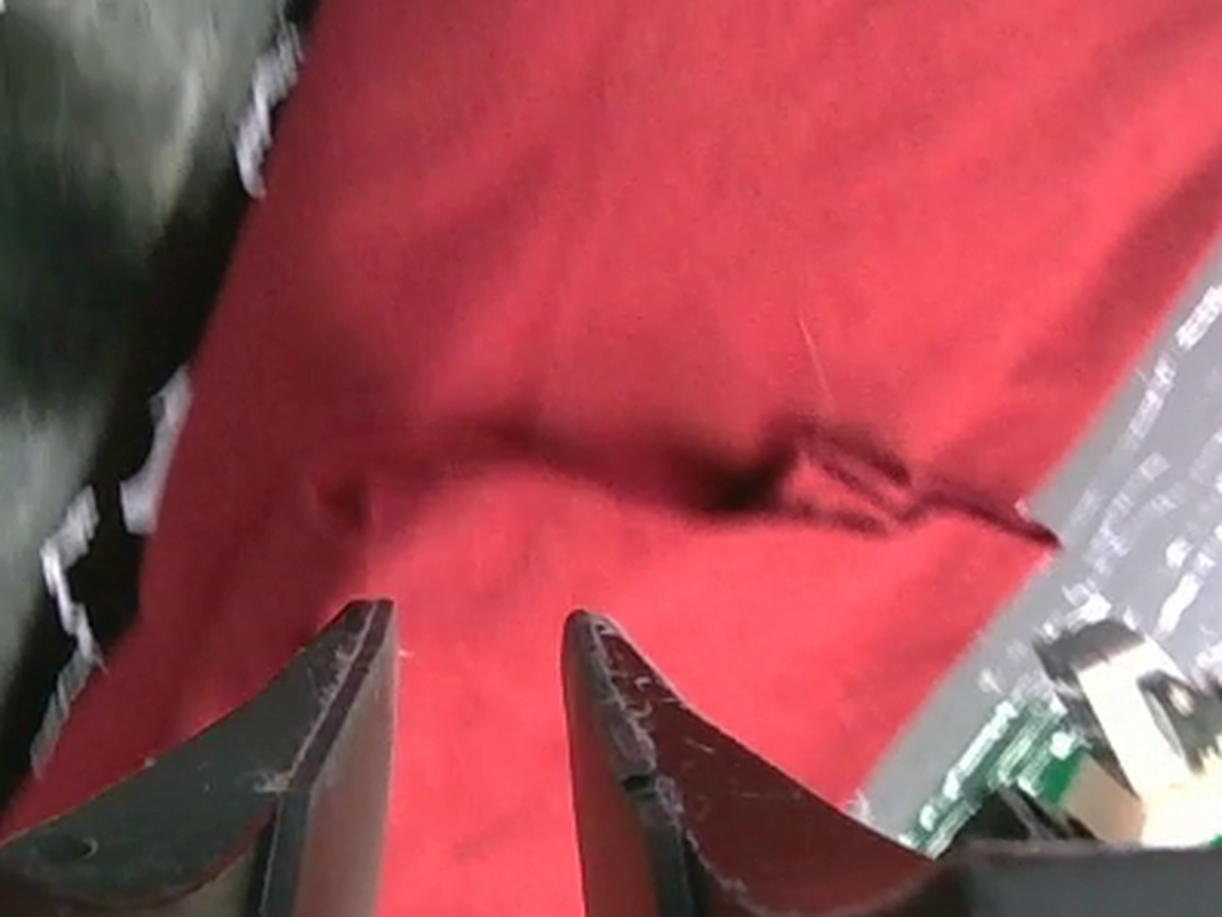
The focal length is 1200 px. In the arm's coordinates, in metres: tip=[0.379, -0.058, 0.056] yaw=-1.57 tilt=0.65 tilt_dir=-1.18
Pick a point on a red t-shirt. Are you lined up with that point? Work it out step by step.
Red t-shirt: at (786, 103)
Spot straight below the gripper: (351, 507)
Gap right in the picture: about 0.083 m
Gap up in the picture: about 0.041 m
Picture right, in the arm's axes = (cos(yaw), sin(yaw)) = (cos(-1.57), sin(-1.57)) = (0.001, -1.000)
Picture up, in the arm's axes = (-sin(yaw), cos(yaw)) = (1.000, 0.001)
Move = gap right * picture right + gap up * picture up = 0.083 * (0.001, -1.000) + 0.041 * (1.000, 0.001) = (0.041, -0.083) m
Goal = tip + move = (0.379, -0.058) + (0.041, -0.083) = (0.420, -0.141) m
Distance to move = sqrt(0.041^2 + (-0.083)^2) = 0.093 m
Lined up (within 0.02 m)? 0.093 >= 0.02, so no
